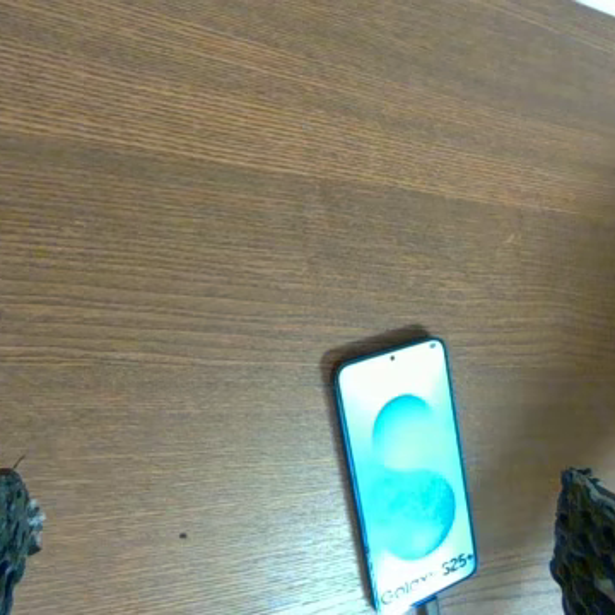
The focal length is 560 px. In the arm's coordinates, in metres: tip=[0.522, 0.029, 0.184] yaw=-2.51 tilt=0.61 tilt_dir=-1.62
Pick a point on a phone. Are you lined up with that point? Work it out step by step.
Phone: pixel (395, 392)
Going straight down, the gripper lands at: (144, 377)
Offset right in the image ≈ 0.138 m
Offset up in the image ≈ -0.013 m
Image right, in the arm's axes = (cos(yaw), sin(yaw)) = (cos(-2.51), sin(-2.51)) = (-0.807, -0.590)
Image up, in the arm's axes = (-sin(yaw), cos(yaw)) = (0.590, -0.807)
Move = offset right × image right + offset up × image up = 0.138 × (-0.807, -0.590) + (-0.013) × (0.590, -0.807) = (-0.119, -0.071) m
Goal = tip + move = (0.522, 0.029) + (-0.119, -0.071) = (0.403, -0.042) m
Length of the move = √((-0.119)² + (-0.071)²) = 0.139 m
Lined up (within 0.02 m)? 0.139 ≥ 0.02, so no
